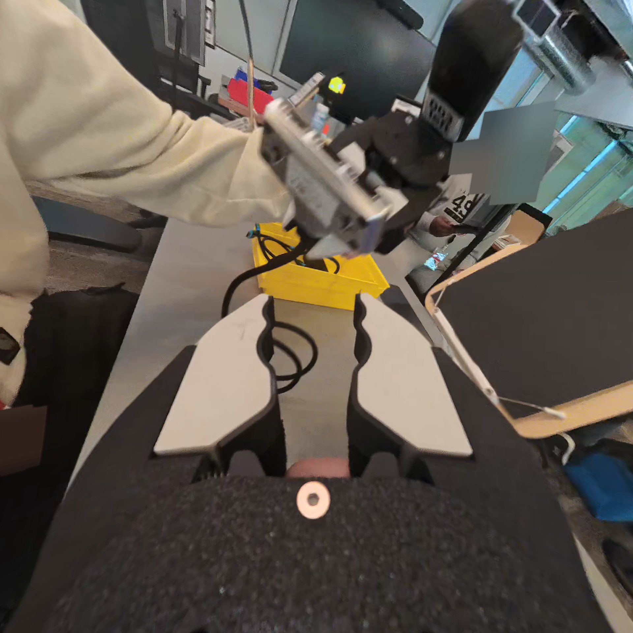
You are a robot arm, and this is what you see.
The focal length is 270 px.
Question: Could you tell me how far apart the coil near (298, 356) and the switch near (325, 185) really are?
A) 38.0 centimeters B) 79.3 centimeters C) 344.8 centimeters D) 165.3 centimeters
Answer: A

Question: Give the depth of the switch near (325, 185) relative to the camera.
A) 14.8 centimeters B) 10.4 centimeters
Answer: A

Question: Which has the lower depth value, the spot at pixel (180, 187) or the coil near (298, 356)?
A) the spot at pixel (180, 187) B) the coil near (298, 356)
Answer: A

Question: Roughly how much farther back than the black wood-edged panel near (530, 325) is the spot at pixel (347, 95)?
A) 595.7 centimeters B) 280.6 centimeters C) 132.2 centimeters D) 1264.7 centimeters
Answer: B

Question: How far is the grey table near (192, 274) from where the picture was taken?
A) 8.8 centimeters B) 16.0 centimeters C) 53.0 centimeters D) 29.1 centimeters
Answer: C

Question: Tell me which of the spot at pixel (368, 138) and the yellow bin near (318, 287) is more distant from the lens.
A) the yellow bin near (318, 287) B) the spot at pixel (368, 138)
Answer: A

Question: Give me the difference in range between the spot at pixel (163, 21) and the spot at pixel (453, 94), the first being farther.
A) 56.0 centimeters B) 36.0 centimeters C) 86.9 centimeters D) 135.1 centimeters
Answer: D

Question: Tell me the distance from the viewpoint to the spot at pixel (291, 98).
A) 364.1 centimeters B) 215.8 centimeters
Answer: B

